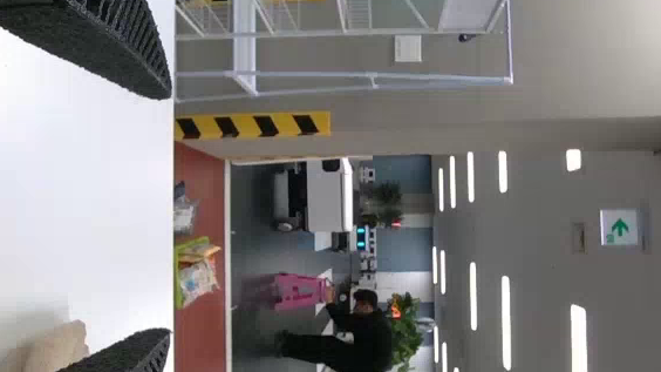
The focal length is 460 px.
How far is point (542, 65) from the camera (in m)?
2.033
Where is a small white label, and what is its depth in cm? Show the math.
Position in the image: (620, 223)
Endpoints: (600, 227), (639, 227)
Size in pixels = 639 − 600 = 39 px
Actual size ≈ 23.6 cm
Distance from the camera = focal length × actual size ÷ size in pixels = 460 × 23.6 ÷ 39 = 278.4 cm
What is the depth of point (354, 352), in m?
4.315
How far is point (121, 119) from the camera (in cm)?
43.9
